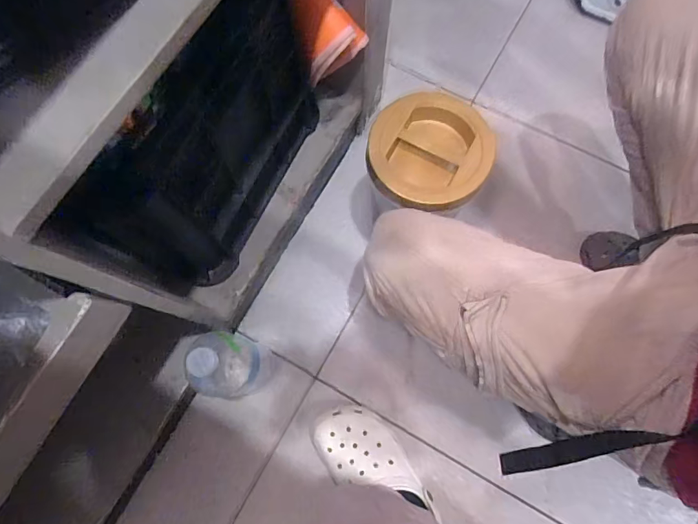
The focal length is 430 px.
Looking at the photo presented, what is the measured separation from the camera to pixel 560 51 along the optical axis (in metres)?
0.854

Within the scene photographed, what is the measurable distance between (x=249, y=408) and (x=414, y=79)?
2.263ft

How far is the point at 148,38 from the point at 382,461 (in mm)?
579

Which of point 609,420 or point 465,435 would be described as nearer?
point 609,420

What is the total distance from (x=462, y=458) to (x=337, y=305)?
0.307 m

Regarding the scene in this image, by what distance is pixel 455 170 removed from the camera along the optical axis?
0.555 meters

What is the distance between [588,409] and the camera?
0.420 m

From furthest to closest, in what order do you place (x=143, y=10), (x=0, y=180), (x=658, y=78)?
(x=658, y=78), (x=143, y=10), (x=0, y=180)

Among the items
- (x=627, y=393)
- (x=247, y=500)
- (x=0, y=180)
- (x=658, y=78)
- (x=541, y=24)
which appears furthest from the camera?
(x=541, y=24)

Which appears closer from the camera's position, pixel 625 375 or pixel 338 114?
pixel 625 375

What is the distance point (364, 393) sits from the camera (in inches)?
27.36

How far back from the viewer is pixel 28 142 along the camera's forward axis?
0.257m

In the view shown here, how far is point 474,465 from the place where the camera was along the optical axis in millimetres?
655

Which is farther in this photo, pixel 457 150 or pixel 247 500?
pixel 247 500

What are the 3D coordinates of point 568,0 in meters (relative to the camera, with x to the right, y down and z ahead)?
(0.447, -0.532, 0.873)

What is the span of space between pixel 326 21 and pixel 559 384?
498mm

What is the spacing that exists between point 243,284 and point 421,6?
2.151ft

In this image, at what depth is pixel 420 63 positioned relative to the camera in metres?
0.887

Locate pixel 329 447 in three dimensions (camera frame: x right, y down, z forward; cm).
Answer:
(-2.9, 27.2, 62.9)

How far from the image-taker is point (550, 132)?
810 millimetres

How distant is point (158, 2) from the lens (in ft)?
0.940

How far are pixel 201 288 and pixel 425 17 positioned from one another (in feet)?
2.260

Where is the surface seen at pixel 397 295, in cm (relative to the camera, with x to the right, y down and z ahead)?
(5.6, 3.9, 49.7)
